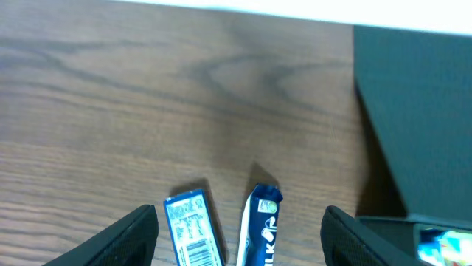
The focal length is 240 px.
[request] How should the jaws travel relative to themselves to get to the blue rectangular packet located at column 256, row 250?
[reply] right 0.7in, down 4.4in, forward 2.8in
